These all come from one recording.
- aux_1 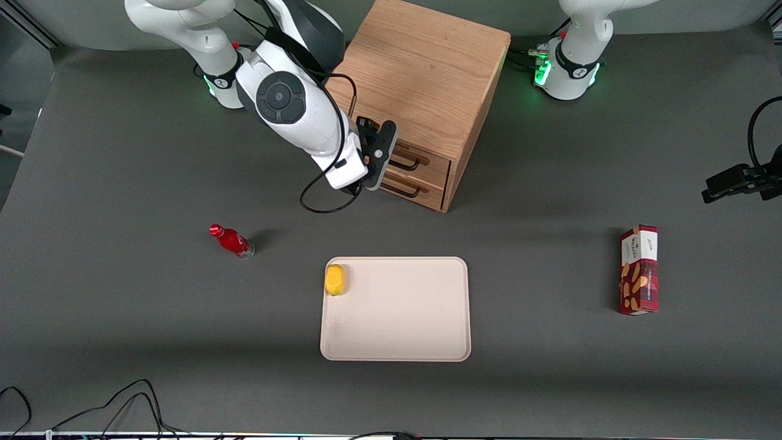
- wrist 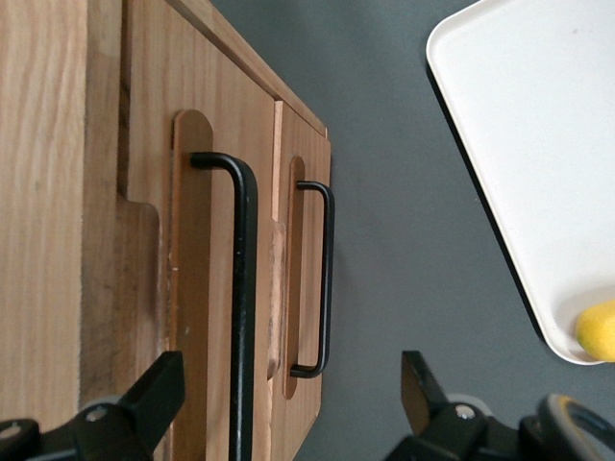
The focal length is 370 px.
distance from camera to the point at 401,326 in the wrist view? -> About 16.6 inches from the camera.
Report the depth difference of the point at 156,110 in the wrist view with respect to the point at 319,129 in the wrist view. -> I'd say -9.6 inches.
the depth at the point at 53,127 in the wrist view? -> Its depth is about 5.0 inches.
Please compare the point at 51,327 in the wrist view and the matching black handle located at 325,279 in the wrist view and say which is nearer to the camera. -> the point at 51,327 in the wrist view
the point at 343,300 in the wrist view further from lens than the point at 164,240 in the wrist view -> yes
